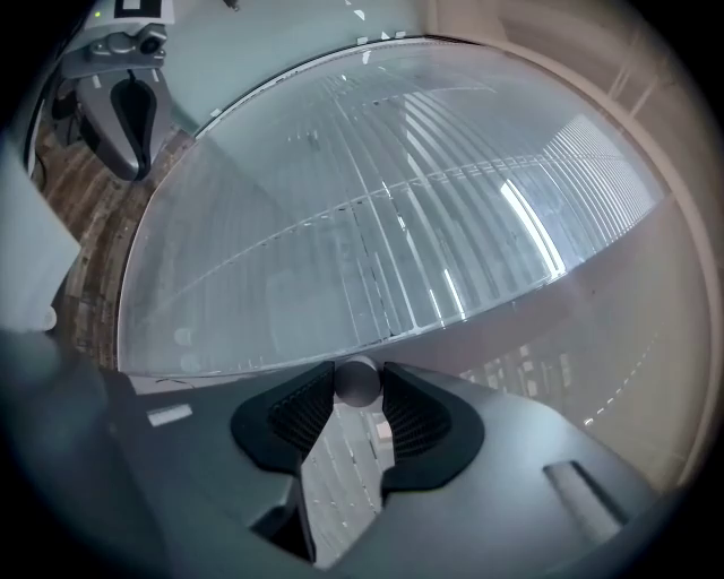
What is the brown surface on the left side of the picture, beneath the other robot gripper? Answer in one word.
Floor
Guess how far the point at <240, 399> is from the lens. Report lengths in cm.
5.2 cm.
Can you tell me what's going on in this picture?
A gripper with black ridged pads is closed around a small round grey piece at the edge of a large, shiny, streaked surface, with another gripper visible at the upper left.
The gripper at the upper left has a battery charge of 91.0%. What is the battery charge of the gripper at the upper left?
91.0%
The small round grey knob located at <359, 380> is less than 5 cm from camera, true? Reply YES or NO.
NO.
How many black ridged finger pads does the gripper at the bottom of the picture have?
Two finger pads
